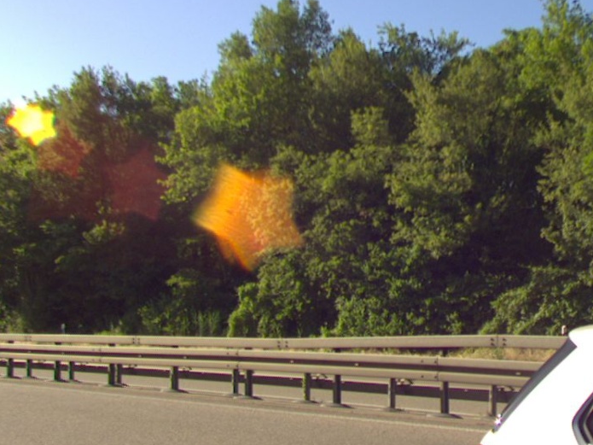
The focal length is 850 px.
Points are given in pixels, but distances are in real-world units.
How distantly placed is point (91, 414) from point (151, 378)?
744 centimetres

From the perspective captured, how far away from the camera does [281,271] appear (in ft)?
123

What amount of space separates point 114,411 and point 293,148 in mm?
29204

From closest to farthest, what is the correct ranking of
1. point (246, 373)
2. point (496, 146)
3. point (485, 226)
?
point (246, 373) → point (485, 226) → point (496, 146)

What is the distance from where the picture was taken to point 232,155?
46.1 metres

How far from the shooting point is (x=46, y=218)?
50.9 m

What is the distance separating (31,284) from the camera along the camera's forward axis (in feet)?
174

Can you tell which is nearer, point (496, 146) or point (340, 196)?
point (496, 146)

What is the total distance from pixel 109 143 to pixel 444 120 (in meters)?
28.9

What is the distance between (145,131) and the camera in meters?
50.7

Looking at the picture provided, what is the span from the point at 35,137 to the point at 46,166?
316cm

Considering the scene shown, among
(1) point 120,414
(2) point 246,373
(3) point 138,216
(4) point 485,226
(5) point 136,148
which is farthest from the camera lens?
(5) point 136,148

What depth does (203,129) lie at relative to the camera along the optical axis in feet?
139

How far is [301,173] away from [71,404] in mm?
25904

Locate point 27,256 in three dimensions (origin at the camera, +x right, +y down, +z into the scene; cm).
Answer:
(-1475, 191, 4885)

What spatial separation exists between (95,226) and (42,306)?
23.8 ft

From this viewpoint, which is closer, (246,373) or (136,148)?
(246,373)

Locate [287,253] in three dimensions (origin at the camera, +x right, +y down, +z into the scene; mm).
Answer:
(-328, 1348, 38105)

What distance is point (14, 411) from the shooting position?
12.6 meters

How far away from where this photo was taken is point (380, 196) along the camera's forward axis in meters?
36.6

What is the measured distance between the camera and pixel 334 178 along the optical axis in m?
35.5

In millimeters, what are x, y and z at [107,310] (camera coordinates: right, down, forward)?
(-10789, 5005, 50328)
